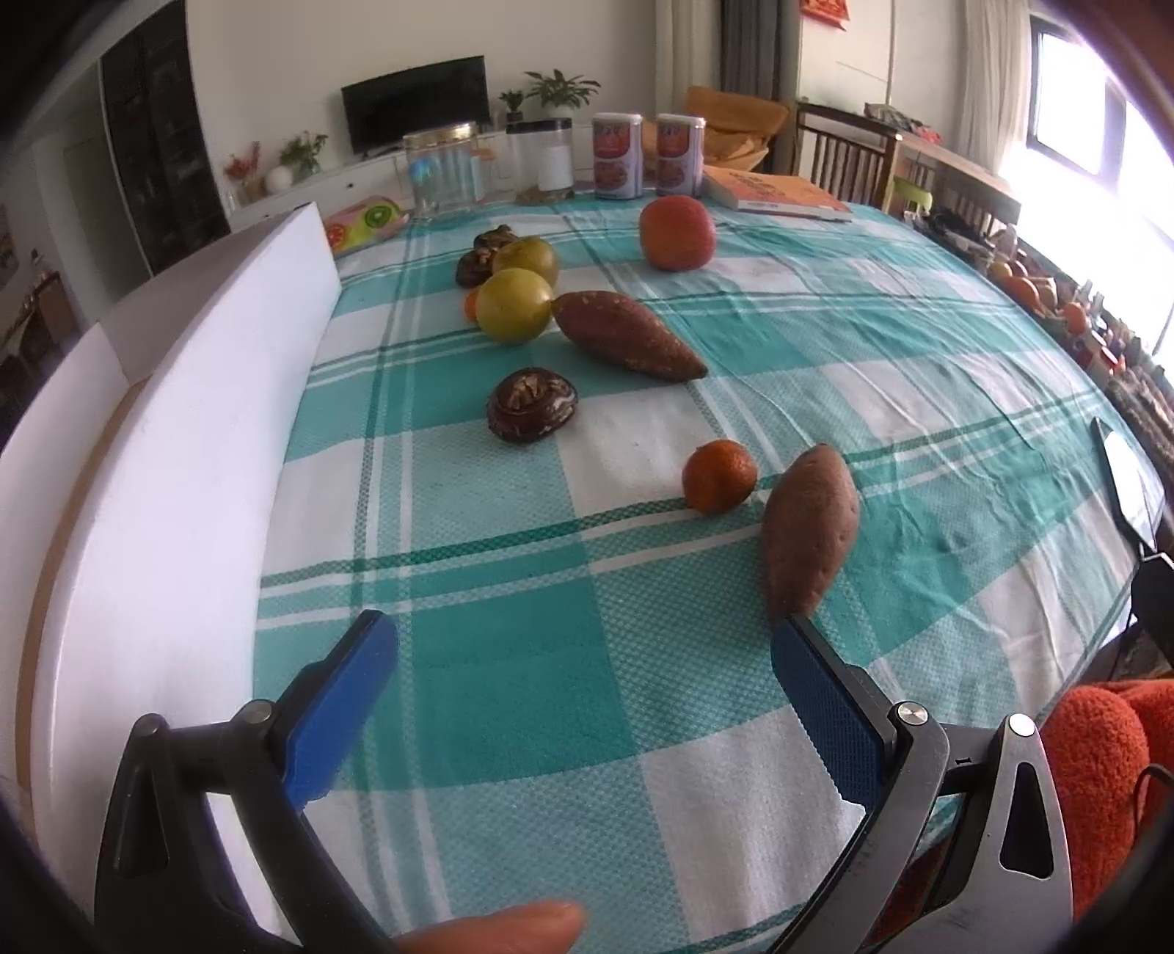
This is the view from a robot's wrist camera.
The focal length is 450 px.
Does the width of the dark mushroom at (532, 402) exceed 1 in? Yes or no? Yes.
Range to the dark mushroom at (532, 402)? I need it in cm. I'd say 21.5 cm.
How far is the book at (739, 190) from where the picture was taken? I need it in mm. Roughly 481 mm.
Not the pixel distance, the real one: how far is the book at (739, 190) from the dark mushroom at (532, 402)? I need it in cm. Best guess: 49.9 cm.
